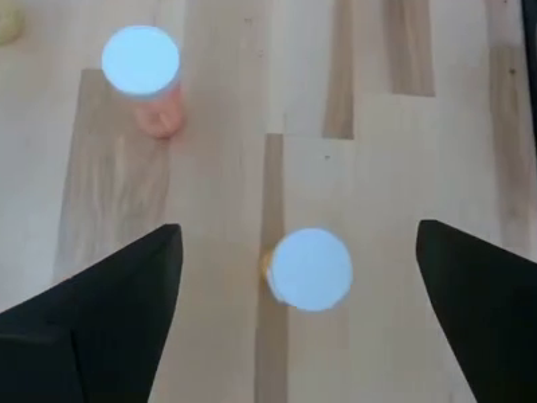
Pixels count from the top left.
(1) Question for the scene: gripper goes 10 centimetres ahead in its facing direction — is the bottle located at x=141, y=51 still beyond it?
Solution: no
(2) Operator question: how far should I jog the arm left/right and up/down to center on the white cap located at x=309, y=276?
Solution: right by 0.6 centimetres, then down by 2.5 centimetres
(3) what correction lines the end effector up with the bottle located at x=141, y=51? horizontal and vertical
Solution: left by 5.0 centimetres, then up by 4.1 centimetres
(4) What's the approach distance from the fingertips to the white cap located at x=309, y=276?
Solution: around 2.2 centimetres
